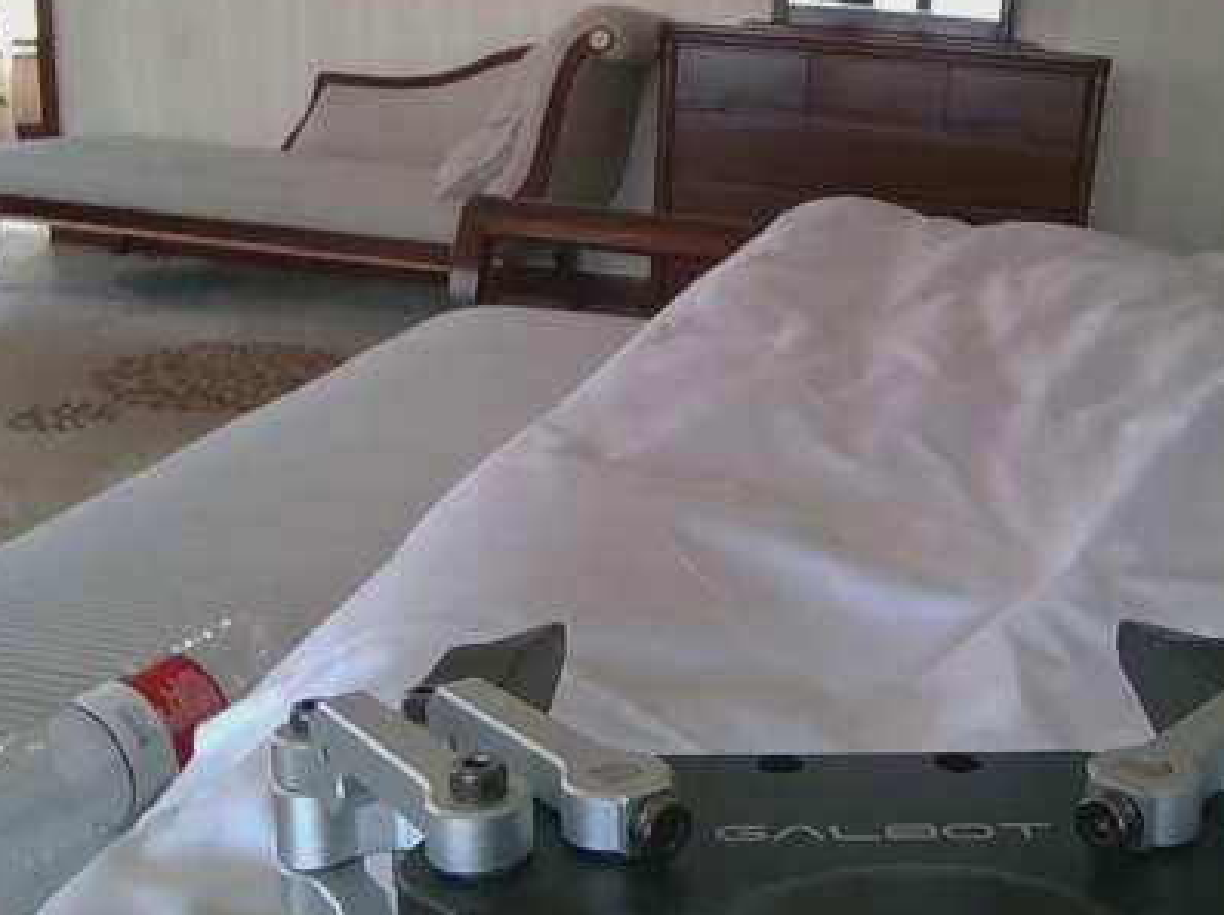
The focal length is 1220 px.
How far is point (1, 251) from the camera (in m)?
3.71
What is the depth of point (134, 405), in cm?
251.7
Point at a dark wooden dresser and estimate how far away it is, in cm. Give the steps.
Position in the image: (778, 115)
Endpoints: (661, 122), (1099, 126)
Apparent size = sqrt((1099 - 661)^2 + (126 - 122)^2) = 438 px
Physical size: about 113.2 cm
Depth = focal length * physical size / apparent size = 1220 * 113.2 / 438 = 315.3 cm
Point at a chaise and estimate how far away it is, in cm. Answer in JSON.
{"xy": [386, 155], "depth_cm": 366.1}
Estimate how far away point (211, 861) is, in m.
0.33
